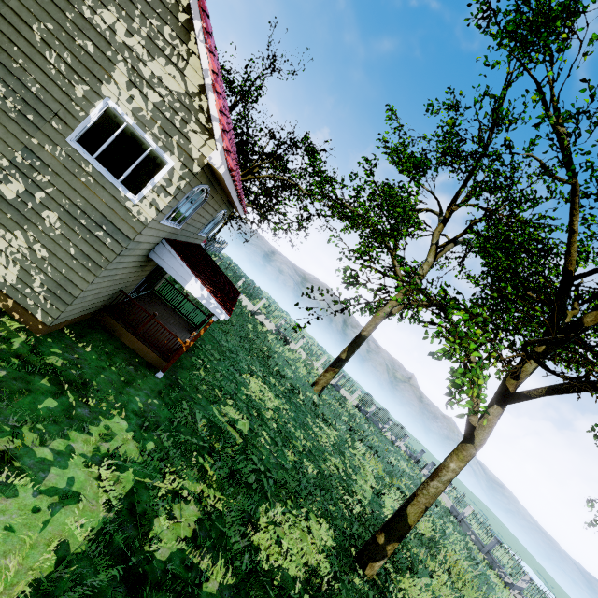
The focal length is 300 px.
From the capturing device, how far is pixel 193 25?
6930 millimetres

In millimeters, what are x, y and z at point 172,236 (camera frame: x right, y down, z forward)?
(-4254, -2088, 10047)

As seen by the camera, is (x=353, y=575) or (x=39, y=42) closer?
(x=39, y=42)

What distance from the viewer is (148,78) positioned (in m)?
6.96

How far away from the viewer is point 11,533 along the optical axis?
14.1 ft

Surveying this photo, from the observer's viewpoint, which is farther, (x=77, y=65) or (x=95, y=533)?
(x=77, y=65)

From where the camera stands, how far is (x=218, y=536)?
695 cm

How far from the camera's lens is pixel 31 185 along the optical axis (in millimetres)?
6980

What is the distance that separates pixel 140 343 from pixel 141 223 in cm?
466

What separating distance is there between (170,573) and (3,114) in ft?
33.5

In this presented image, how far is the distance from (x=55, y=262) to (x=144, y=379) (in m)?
4.19

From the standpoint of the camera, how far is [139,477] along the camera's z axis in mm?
6590

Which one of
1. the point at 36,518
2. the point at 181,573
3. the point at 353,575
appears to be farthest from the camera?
the point at 353,575

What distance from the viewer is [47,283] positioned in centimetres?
733

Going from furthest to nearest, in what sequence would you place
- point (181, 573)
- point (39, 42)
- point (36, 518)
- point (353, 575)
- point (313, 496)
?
point (313, 496) > point (353, 575) > point (39, 42) > point (181, 573) > point (36, 518)

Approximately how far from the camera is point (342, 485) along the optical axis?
592 inches

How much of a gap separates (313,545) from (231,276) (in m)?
34.9

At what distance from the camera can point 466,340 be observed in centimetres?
607

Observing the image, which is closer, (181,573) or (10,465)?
(10,465)

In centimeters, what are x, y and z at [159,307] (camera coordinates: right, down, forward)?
(-641, 41, 1371)

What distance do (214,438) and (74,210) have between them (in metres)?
7.59

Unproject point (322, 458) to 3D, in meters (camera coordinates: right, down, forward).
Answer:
(1.25, 8.38, 15.73)

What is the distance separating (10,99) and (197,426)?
9.47m
